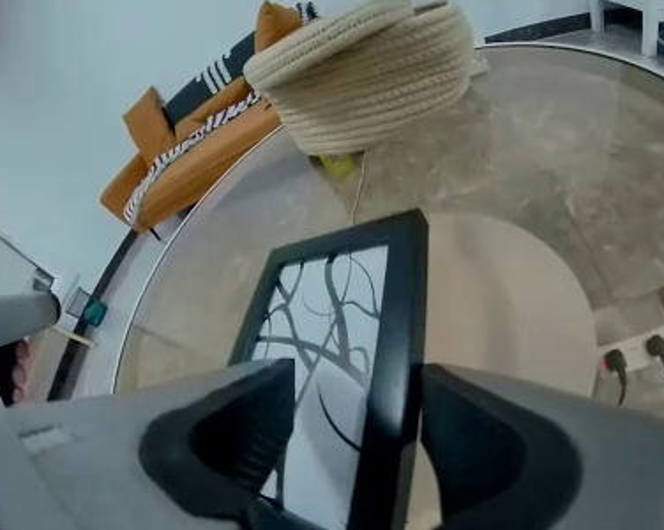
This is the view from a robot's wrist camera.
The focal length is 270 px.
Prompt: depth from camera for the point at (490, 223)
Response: 40.5 cm.

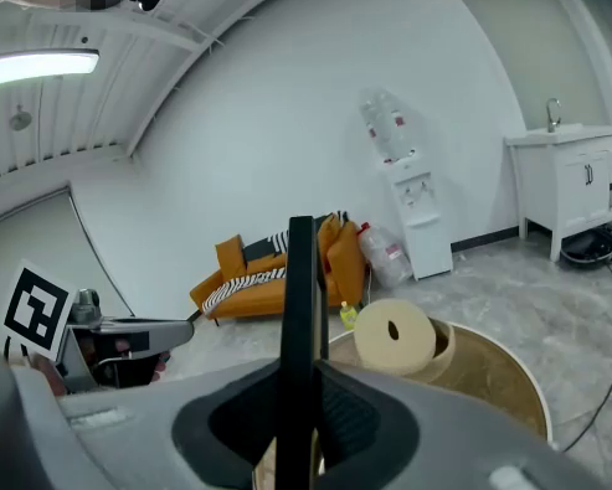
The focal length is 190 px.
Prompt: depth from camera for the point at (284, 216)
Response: 188.2 cm.

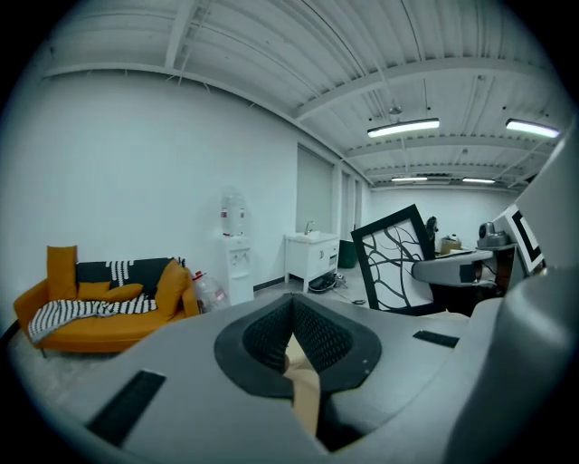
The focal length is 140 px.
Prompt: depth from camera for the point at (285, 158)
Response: 220.3 cm.

